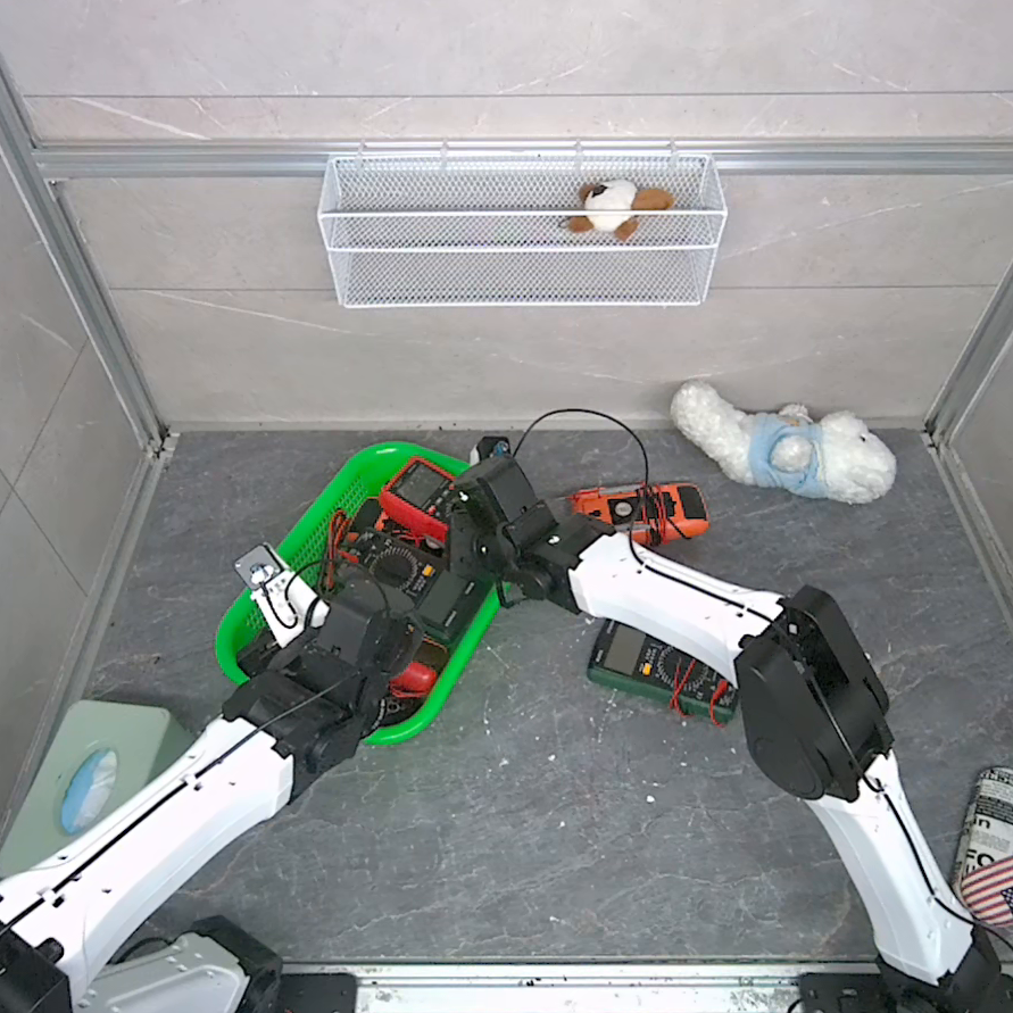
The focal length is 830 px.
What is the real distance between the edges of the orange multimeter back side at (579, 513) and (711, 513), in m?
0.17
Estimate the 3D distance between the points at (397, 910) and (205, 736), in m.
0.37
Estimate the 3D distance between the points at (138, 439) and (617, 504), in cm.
72.4
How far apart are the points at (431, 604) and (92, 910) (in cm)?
53.6
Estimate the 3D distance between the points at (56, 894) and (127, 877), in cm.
3.5
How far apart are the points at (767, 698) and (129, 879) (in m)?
0.40
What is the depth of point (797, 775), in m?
0.58
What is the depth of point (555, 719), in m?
0.94
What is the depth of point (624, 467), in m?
1.19
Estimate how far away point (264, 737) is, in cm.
56.0
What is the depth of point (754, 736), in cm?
59.6
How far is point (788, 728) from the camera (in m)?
0.56
